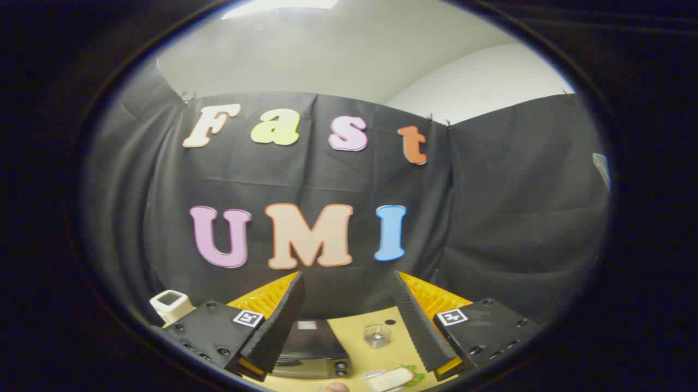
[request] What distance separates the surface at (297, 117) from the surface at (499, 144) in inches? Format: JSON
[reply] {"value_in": 44.9}
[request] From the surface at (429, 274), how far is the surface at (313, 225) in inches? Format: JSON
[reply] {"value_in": 31.4}
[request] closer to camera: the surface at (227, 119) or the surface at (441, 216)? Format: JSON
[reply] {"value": "surface at (227, 119)"}
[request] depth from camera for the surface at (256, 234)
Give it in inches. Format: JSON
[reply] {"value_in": 25.9}
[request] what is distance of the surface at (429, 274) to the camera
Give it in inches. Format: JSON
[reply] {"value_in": 38.0}
